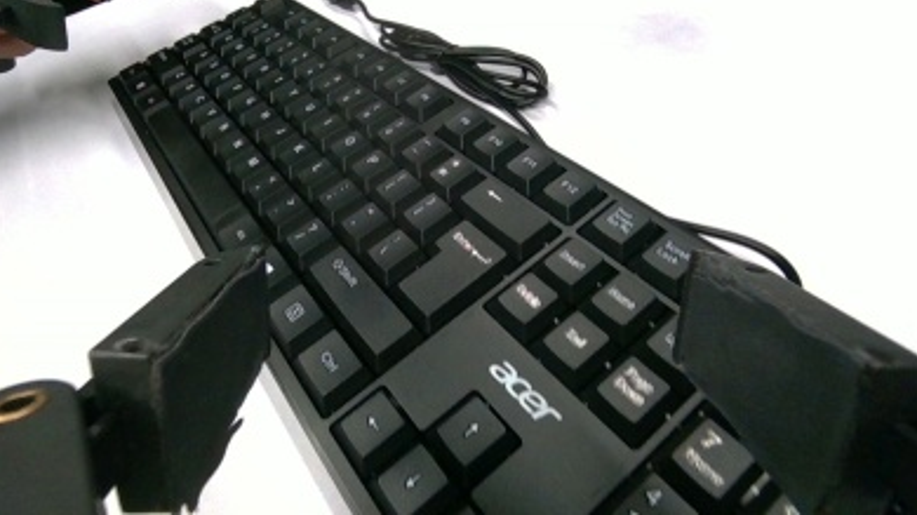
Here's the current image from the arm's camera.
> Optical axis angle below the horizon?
51 deg.
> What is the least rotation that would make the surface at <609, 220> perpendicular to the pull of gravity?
3 deg.
